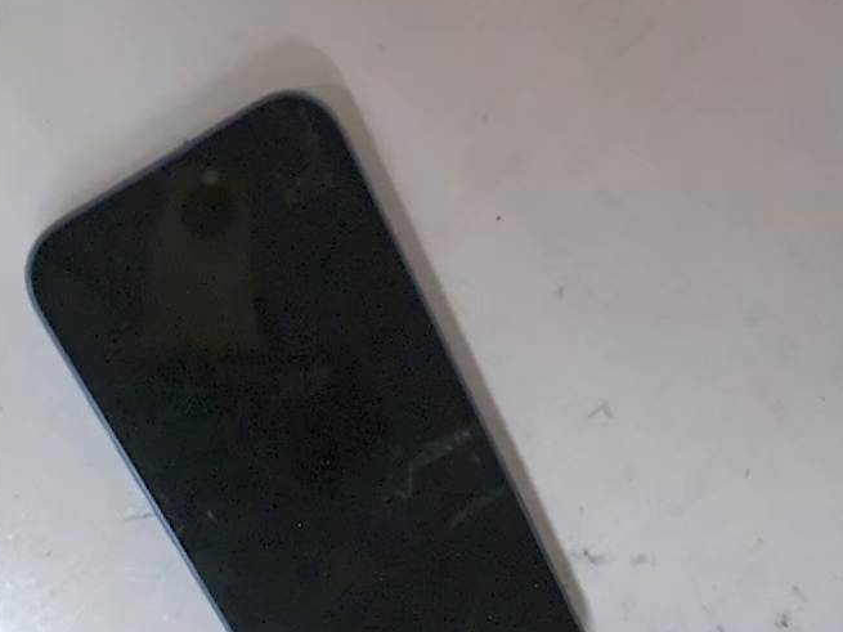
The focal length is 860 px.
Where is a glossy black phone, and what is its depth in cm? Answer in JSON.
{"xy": [223, 292], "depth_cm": 18.1}
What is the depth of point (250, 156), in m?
0.177
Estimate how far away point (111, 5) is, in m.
0.175
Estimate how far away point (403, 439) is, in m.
0.192
